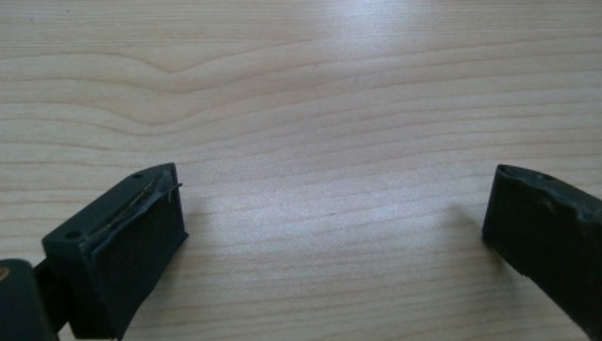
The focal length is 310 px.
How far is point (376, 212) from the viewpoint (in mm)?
96

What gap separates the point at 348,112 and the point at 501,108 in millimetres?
57

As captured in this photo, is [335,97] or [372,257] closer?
[372,257]

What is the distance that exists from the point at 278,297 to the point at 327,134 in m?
0.056

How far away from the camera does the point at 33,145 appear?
0.352ft

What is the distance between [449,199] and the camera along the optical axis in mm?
97

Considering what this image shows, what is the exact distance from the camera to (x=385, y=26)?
0.428 feet

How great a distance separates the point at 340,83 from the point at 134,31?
0.091 metres

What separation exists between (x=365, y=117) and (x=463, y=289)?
0.063m

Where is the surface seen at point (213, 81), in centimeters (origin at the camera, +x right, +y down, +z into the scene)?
(-3.4, -3.5, 12.0)

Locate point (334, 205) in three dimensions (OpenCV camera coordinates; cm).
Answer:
(1.0, 1.1, 9.7)

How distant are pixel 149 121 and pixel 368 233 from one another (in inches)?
3.39

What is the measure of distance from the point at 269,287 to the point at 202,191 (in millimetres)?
37

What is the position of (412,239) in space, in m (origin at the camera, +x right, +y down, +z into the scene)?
(0.033, 0.020, 0.092)

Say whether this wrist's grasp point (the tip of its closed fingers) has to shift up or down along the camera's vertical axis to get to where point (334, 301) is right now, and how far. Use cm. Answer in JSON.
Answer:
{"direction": "down", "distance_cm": 2.9}

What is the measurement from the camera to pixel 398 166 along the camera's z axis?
10.3 centimetres

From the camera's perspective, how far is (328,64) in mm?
123

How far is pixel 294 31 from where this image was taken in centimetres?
13.0

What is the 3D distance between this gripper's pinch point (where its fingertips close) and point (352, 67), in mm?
50

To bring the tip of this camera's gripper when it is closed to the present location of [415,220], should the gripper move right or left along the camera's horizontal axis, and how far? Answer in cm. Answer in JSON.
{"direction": "right", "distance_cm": 2.5}

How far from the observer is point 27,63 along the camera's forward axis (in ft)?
0.406

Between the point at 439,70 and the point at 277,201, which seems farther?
the point at 439,70

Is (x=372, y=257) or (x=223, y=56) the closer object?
(x=372, y=257)

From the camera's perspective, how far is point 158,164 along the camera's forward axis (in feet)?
0.340

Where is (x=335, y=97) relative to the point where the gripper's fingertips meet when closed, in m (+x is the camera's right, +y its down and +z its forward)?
(0.003, -0.035, 0.003)
